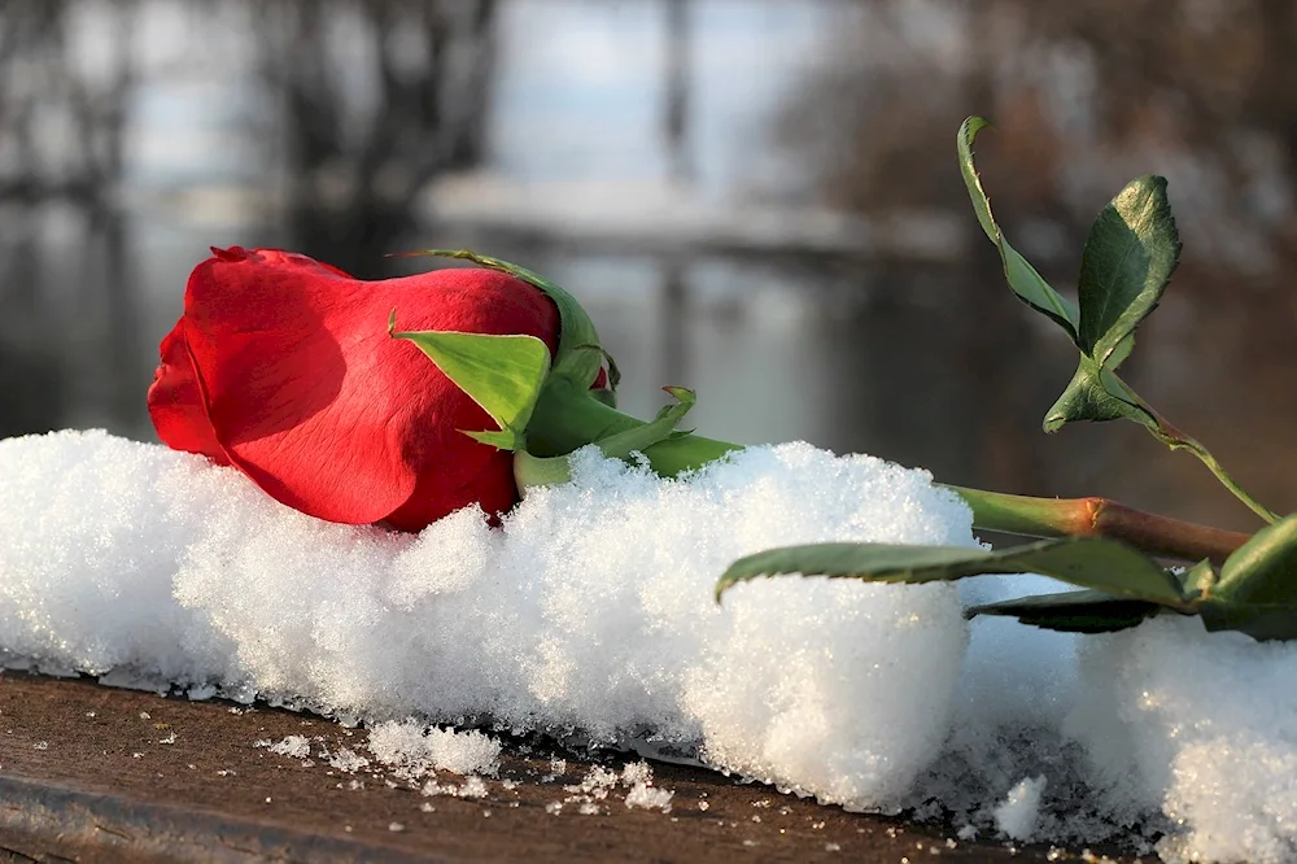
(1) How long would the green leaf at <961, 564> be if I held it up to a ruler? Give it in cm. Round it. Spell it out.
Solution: six centimetres
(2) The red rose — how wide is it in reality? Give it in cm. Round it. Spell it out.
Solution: five centimetres
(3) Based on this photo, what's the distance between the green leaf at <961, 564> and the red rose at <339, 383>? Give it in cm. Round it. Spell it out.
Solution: eleven centimetres
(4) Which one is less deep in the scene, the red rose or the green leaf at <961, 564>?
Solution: the green leaf
